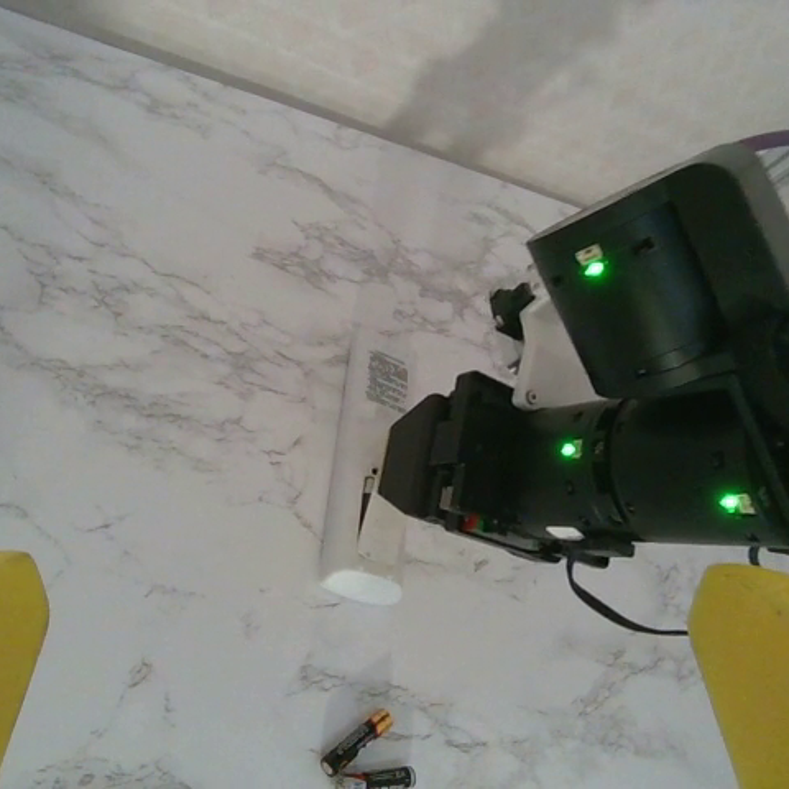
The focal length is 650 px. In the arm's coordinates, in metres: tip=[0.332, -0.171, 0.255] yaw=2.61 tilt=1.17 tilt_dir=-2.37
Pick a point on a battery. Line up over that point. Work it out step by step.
Battery: at (382, 722)
Going straight down, the gripper lands at: (68, 725)
Offset right in the picture ≈ 0.153 m
Offset up in the picture ≈ 0.011 m
Picture right, in the arm's axes = (cos(yaw), sin(yaw)) = (cos(2.61), sin(2.61)) = (-0.862, 0.507)
Picture up, in the arm's axes = (-sin(yaw), cos(yaw)) = (-0.507, -0.862)
Move = offset right × picture right + offset up × picture up = 0.153 × (-0.862, 0.507) + 0.011 × (-0.507, -0.862) = (-0.137, 0.068) m
New position = tip + move = (0.332, -0.171) + (-0.137, 0.068) = (0.195, -0.103) m
Distance to move = √((-0.137)² + 0.068²) = 0.153 m
Lined up already (within 0.02 m)? 0.153 ≥ 0.02, so no
